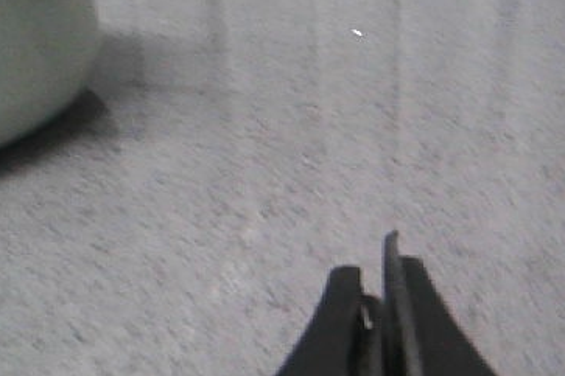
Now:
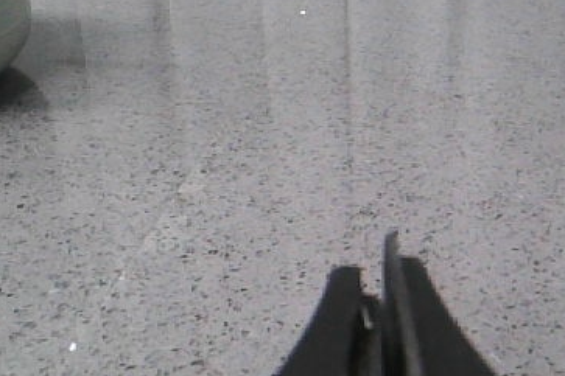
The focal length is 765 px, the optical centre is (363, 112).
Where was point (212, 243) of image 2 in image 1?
[274, 296]
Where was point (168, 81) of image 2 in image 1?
[229, 109]
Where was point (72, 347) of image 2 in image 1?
out of view
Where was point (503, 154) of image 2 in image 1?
[551, 207]
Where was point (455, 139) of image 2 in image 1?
[504, 187]
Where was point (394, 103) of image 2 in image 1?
[445, 142]
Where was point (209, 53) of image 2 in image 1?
[267, 77]
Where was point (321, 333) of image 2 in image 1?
on the gripper
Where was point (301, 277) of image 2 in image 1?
hidden
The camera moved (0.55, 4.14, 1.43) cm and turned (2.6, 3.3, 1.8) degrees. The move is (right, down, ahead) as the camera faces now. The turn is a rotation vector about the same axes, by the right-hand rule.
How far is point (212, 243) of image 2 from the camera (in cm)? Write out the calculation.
Match in image 1: (274, 296)
Lens distortion: small
Without the rotation = (274, 296) rotated by (-2.6, -3.3, -1.8) degrees = (234, 338)
Parallax in y = 338 - 243 = 95 px
Pixels from centre = 338 - 112 = 226 px
Depth = (focal length * move down - pixels from centre * move ahead) / parallax = (765 * 4.14 - 226 * 1.43) / 95 = (3167.1 - 323.18) / 95 = 2843.92 / 95 = 29.9 cm
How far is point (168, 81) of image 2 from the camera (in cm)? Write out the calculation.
Match in image 1: (229, 109)
Lens distortion: small
Without the rotation = (229, 109) rotated by (-2.6, -3.3, -1.8) degrees = (183, 149)
Parallax in y = 149 - 81 = 68 px
Pixels from centre = 149 - 112 = 37 px
Depth = (focal length * move down - pixels from centre * move ahead) / parallax = (765 * 4.14 - 37 * 1.43) / 68 = (3167.1 - 52.91) / 68 = 3114.19 / 68 = 45.8 cm
